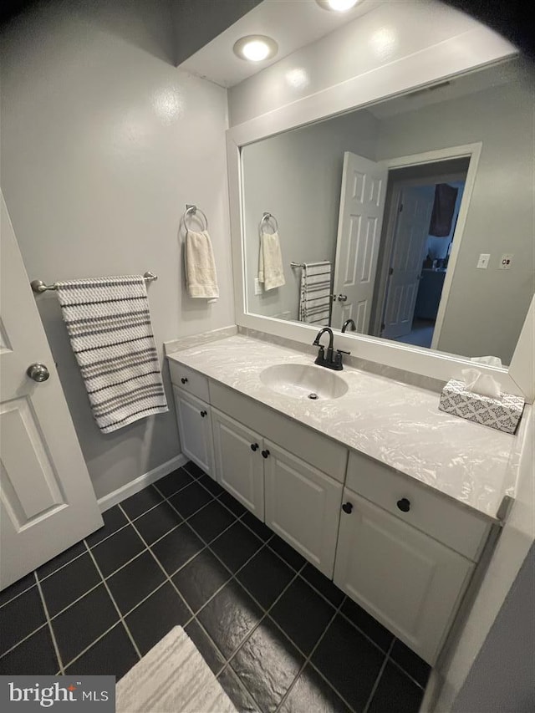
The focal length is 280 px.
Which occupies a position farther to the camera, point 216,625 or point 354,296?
point 354,296

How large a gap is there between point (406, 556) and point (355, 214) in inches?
57.5

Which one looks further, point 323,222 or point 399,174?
point 323,222

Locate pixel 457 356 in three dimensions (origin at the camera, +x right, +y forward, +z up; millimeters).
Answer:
(765, 1137, 0)

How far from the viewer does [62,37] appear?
3.33ft

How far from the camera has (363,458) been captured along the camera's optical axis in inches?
34.0

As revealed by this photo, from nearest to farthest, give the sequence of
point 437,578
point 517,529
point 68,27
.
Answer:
1. point 517,529
2. point 437,578
3. point 68,27

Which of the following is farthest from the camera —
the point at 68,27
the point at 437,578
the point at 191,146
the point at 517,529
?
the point at 191,146

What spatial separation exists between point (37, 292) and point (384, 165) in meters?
1.56

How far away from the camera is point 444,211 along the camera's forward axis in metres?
1.15

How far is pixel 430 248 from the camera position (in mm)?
1237

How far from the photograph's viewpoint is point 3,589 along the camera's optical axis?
1.20 meters

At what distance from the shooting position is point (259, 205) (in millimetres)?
1630

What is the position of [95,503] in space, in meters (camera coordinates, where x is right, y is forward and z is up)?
(-0.86, 1.41, -0.73)

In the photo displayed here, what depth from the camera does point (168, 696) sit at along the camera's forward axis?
0.91 meters

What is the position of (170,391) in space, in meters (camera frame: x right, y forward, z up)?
(-0.59, 1.70, -0.21)

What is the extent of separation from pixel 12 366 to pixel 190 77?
1.51 metres

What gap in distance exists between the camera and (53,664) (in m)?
0.98

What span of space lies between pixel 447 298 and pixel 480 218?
12.1 inches

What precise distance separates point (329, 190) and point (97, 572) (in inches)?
84.8

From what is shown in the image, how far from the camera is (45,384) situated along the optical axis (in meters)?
1.13

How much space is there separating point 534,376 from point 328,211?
1.18 meters

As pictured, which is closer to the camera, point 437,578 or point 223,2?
point 437,578
